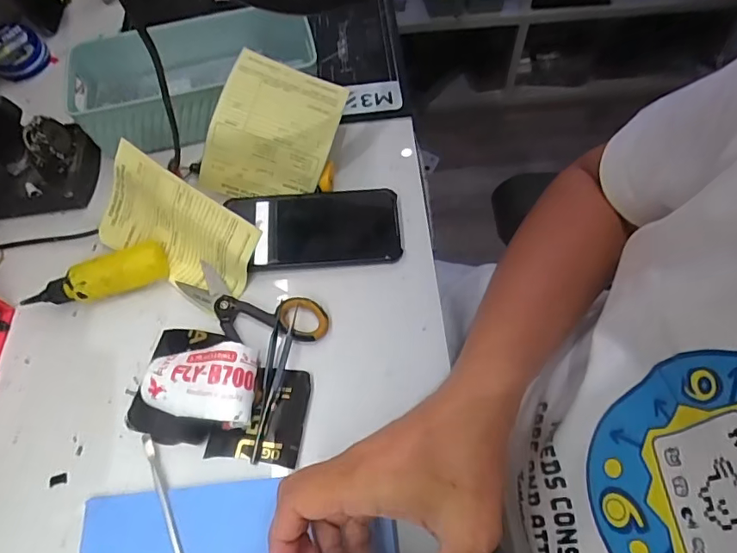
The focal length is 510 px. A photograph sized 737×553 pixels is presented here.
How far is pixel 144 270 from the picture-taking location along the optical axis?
0.45 meters

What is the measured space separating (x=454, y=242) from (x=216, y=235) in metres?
1.01

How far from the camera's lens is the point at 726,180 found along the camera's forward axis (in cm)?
26.7

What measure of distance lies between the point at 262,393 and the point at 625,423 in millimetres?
262

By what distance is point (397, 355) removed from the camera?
427 mm

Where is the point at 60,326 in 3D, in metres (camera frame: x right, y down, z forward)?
(-0.275, 0.045, 0.453)

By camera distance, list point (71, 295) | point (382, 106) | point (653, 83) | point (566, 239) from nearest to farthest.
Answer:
1. point (566, 239)
2. point (71, 295)
3. point (382, 106)
4. point (653, 83)

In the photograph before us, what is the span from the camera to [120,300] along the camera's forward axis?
463mm

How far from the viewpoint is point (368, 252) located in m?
0.47

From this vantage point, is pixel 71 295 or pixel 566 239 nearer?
pixel 566 239

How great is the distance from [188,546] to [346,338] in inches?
7.43

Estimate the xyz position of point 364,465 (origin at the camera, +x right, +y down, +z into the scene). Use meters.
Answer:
(-0.002, 0.102, 0.275)

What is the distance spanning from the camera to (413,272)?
45.9 centimetres

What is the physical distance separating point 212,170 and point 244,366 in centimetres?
19.7

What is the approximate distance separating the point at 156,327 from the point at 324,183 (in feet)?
0.66

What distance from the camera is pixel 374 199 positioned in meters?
0.49

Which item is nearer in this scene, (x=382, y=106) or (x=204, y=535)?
(x=204, y=535)

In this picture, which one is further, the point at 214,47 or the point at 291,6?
the point at 214,47

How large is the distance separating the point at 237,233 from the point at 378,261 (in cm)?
12.7

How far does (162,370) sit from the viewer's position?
39.1cm

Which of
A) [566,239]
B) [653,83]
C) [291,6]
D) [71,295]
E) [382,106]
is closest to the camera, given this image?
[291,6]

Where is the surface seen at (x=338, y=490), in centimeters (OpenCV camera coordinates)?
(-1.6, 11.5, 27.2)

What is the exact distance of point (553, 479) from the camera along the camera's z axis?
1.186 feet
